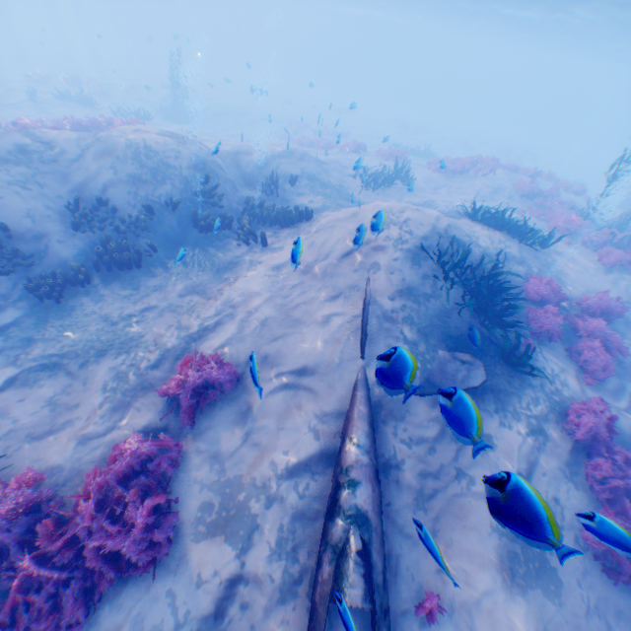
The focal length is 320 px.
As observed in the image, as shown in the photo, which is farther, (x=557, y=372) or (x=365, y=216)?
(x=365, y=216)

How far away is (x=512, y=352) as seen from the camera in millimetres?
7551

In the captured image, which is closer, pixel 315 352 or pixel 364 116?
pixel 315 352

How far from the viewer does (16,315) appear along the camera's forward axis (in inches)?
309

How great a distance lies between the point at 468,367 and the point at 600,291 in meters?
8.10

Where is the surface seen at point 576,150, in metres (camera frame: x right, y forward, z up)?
(50.47, 61.06, 31.96)

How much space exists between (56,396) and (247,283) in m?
4.90

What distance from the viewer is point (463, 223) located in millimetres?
11656

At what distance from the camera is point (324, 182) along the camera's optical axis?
15797 mm

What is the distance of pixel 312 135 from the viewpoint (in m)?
31.6

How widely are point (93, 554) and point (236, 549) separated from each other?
1995 millimetres

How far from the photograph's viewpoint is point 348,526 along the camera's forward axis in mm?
4816

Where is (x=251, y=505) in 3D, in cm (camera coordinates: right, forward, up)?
(-109, 539, -325)

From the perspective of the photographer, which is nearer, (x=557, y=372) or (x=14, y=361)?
(x=14, y=361)

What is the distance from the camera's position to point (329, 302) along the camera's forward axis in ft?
25.7

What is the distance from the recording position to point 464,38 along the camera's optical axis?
63781 millimetres

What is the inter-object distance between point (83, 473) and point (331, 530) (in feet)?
14.6

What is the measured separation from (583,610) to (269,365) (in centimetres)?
694

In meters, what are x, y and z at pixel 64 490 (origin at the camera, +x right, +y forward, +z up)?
(-4.28, 5.39, -2.99)

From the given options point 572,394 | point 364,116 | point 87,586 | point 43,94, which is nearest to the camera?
point 87,586

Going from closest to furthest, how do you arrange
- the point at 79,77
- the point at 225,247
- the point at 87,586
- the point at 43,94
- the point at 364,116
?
the point at 87,586 → the point at 225,247 → the point at 43,94 → the point at 79,77 → the point at 364,116

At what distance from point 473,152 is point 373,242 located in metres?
39.6

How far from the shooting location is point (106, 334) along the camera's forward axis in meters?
7.62
